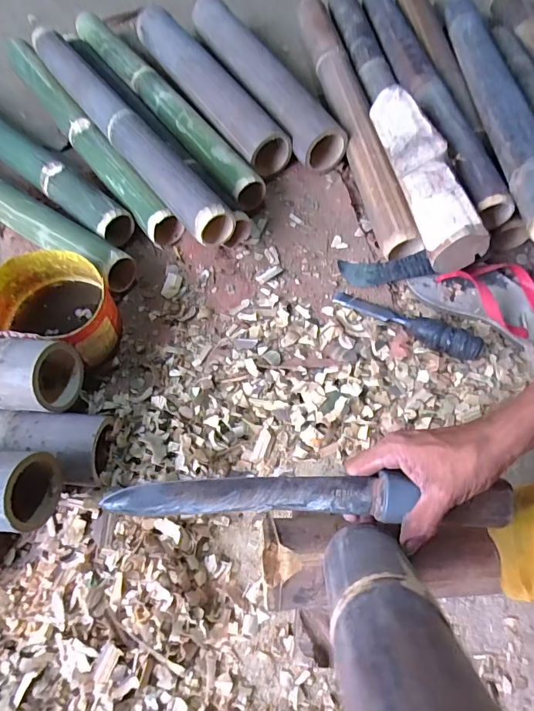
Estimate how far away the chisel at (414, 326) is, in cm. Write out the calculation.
Edges: (334, 296), (482, 352)
Physical span ≈ 21.2 cm
Span in pixels = √((482 − 334)² + (352 − 296)²) = 158 px
Focal length ≈ 440 px
Depth = focal length × physical span ÷ span in pixels = 440 × 21.2 ÷ 158 = 59.0 cm
